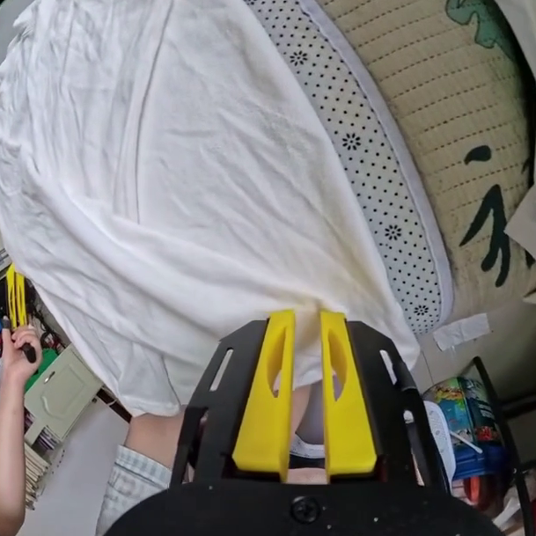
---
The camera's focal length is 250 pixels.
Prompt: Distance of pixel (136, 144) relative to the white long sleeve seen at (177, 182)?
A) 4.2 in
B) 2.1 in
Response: B

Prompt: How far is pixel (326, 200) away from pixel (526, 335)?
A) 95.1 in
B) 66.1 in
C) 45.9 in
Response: C

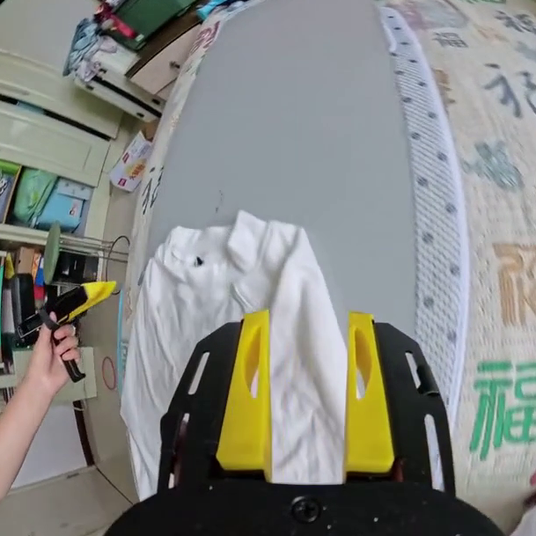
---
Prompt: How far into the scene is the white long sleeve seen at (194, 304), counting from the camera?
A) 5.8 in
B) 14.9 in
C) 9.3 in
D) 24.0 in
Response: B

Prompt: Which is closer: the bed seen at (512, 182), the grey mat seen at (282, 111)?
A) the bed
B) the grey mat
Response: A

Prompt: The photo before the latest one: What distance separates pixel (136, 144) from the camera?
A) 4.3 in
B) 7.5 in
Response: B

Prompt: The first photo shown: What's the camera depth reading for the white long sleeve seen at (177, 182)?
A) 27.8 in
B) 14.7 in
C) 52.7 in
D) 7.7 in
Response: D

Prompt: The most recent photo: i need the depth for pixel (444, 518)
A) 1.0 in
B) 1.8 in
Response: A

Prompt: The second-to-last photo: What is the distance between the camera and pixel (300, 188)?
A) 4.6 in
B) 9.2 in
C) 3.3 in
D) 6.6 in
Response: D

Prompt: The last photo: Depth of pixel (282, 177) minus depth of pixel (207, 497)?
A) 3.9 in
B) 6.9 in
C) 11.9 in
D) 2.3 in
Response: C

